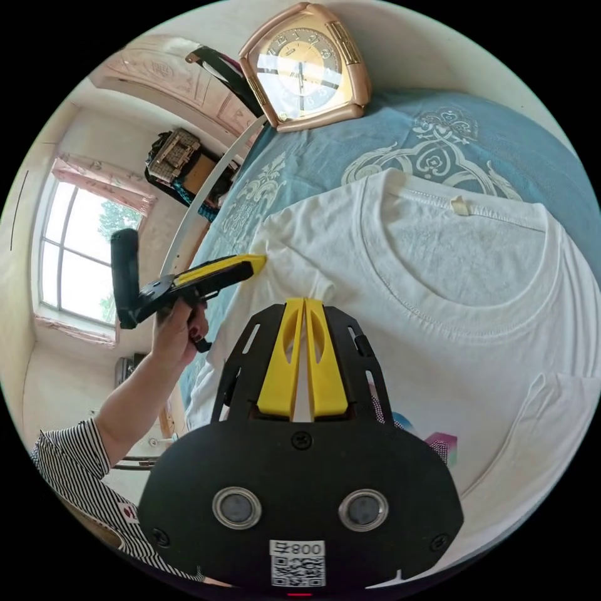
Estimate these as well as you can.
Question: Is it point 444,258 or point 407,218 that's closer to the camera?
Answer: Point 444,258

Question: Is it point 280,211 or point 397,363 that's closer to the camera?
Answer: Point 397,363

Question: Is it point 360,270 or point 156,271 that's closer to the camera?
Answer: Point 360,270

